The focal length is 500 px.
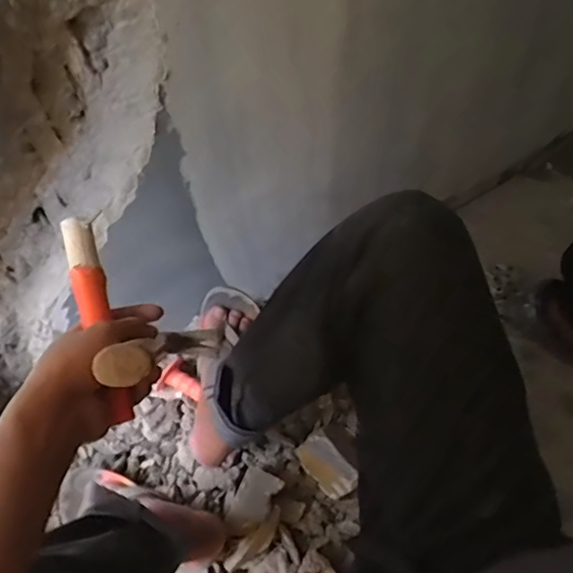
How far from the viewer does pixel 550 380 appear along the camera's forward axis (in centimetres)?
92.1

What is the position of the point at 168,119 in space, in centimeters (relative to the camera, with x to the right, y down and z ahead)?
(-14.6, -20.7, 62.4)

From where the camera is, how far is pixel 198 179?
2.331 feet

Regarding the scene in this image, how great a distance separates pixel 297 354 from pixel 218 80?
365 millimetres

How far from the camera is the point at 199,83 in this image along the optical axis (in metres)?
0.63

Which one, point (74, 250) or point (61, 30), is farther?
point (61, 30)

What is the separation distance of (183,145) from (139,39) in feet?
0.46

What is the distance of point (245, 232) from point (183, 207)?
0.10m

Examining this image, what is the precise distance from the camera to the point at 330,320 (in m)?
0.44

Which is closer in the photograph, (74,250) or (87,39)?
(74,250)

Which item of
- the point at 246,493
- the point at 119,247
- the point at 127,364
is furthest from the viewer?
the point at 119,247

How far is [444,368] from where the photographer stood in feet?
1.43

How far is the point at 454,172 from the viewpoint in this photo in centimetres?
137.5

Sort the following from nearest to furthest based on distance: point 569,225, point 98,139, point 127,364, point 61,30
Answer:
point 127,364, point 61,30, point 98,139, point 569,225

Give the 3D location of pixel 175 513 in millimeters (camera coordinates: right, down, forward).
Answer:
(-145, 296, 658)

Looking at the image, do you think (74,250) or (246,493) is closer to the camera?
(74,250)

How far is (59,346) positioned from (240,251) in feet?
1.66

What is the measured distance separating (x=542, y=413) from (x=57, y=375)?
0.85m

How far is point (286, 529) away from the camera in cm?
78.3

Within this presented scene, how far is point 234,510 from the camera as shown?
2.488 ft

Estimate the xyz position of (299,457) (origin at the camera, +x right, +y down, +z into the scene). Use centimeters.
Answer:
(2.2, 28.5, 84.0)

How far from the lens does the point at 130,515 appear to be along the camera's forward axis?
0.54m

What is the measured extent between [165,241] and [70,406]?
533mm
